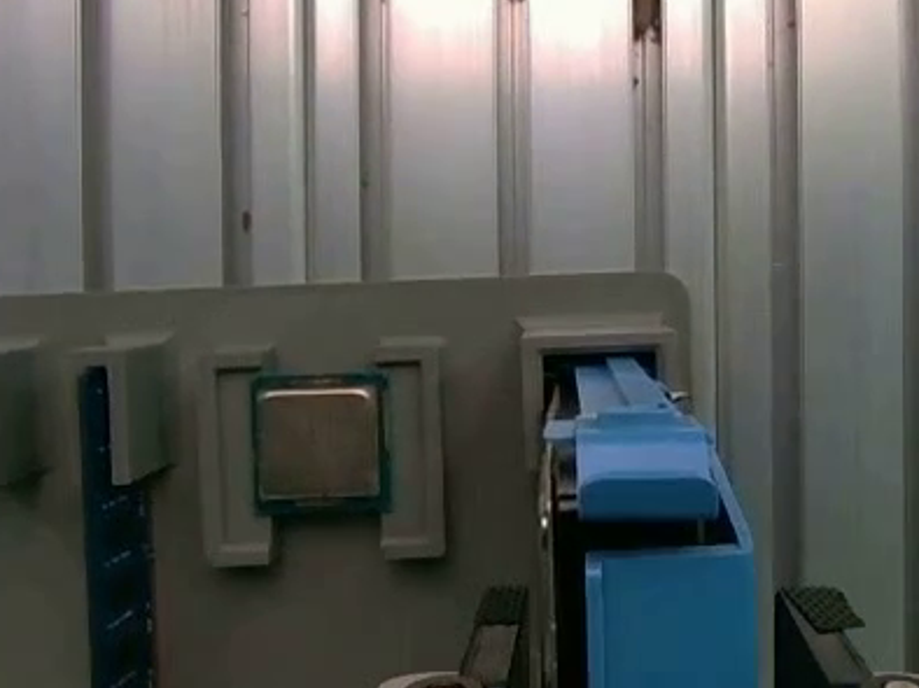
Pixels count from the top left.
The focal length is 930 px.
### Set the gripper width for the small square chip seen at [316, 441]: how wide is it?
about 3.6 cm

### How much distance lies between the blue strip seen at [117, 588] and the small square chip seen at [316, 441], point to point?
about 6.4 cm

### Camera distance of the small square chip seen at [316, 441]?
about 24.8 cm

### depth from camera for the blue strip seen at [117, 588]
about 24.2 cm

### Please report the distance between the lens and the disk seen at [651, 602].
about 11.1 cm

